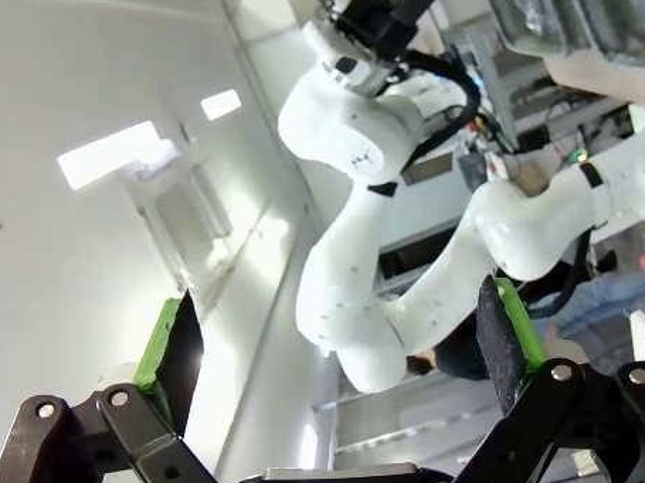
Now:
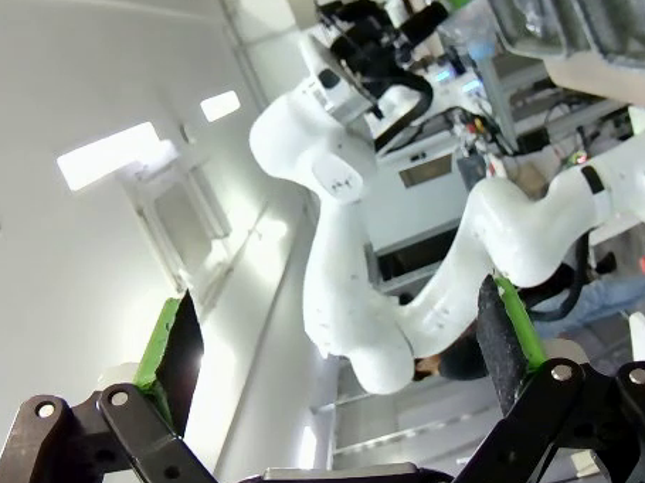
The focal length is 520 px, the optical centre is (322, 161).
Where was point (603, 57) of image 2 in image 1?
[603, 55]
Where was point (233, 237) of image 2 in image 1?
[234, 236]
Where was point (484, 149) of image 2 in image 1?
[484, 147]
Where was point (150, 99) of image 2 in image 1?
[151, 99]
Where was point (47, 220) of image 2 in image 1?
[48, 219]
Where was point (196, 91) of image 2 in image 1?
[197, 90]
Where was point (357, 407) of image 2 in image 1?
[359, 405]
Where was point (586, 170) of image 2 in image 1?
[585, 167]
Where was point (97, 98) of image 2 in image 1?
[97, 97]
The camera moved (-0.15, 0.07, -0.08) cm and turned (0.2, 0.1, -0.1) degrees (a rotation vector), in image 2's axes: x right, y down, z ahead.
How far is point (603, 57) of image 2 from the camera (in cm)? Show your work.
Same point in image 1: (603, 55)
Lens distortion: too large to triangulate
Depth by eye ≈ 51.4 cm
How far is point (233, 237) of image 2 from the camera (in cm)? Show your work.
Same point in image 1: (234, 236)
Lens distortion: small
Corrected for the turn = (234, 236) rotated by (-0.2, -0.1, 0.1) degrees = (233, 238)
Parallax in y = 238 - 237 = 1 px, too small to triangulate
Depth by eye ≈ 383.5 cm
